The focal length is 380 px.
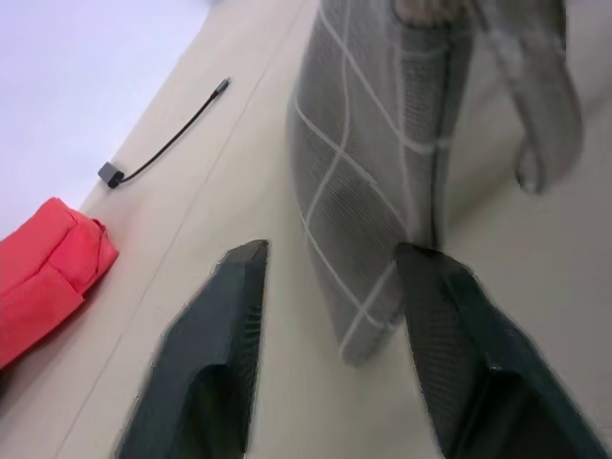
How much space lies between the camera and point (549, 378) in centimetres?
6.4

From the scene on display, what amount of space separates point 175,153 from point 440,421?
1.263ft

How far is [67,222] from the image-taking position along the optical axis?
1.083 ft

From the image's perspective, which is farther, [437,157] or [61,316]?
[61,316]

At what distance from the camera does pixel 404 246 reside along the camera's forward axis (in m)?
0.088

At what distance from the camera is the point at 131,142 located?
54.3cm

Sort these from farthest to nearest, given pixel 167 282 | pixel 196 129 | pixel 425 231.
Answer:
1. pixel 196 129
2. pixel 167 282
3. pixel 425 231

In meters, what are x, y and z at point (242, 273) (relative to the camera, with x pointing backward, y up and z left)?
(-0.074, -0.009, 0.012)

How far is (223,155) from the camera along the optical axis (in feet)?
1.050

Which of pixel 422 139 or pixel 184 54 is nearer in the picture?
pixel 422 139

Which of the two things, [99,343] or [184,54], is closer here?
[99,343]

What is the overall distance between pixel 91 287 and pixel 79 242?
0.042 metres

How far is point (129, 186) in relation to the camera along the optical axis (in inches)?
17.45

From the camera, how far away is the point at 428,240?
9.6 cm

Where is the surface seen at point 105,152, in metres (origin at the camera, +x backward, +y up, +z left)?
(-0.559, 0.115, 0.294)

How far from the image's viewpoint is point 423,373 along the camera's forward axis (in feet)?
0.260

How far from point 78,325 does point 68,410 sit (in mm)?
74

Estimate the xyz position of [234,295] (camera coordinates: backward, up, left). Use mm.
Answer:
(-69, -12, 13)

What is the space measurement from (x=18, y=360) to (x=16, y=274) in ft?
0.295

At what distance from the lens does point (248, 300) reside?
69mm

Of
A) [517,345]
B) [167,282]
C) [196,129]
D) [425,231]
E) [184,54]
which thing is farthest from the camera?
[184,54]

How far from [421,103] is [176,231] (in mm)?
263

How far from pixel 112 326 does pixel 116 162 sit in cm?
33.2
